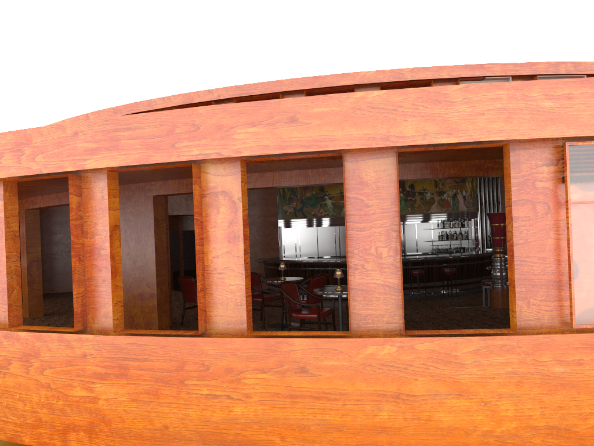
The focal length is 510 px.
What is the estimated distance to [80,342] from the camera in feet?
15.1

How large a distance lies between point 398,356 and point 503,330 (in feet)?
2.77

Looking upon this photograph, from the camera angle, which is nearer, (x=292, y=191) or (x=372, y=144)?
(x=372, y=144)

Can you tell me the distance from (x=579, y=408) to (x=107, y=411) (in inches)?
151

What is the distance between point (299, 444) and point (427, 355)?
1231mm

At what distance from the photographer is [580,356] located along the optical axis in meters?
3.83

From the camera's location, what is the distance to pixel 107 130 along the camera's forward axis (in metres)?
4.47

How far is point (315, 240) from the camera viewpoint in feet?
53.5

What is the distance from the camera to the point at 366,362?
3970 millimetres

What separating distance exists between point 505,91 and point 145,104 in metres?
5.49

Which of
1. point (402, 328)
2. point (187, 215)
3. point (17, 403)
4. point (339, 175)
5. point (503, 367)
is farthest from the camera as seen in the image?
point (187, 215)

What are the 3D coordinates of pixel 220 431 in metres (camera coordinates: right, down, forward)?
(-0.63, 1.64, 4.21)

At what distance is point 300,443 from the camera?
4.07m

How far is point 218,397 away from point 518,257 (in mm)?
2659

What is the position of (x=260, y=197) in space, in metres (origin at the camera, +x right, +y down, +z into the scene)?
(-1.12, -1.00, 15.86)

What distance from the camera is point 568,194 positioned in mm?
3919

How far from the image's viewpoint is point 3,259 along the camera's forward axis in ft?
17.2

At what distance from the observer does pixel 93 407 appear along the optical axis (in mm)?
4558

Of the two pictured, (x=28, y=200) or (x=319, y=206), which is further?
(x=319, y=206)

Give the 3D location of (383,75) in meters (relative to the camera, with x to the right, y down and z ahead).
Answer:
(1.12, -2.00, 6.68)

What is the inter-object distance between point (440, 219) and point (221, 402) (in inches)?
513

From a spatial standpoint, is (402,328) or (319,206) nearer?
(402,328)

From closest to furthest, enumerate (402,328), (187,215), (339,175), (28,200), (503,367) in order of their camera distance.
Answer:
(503,367) → (402,328) → (339,175) → (28,200) → (187,215)
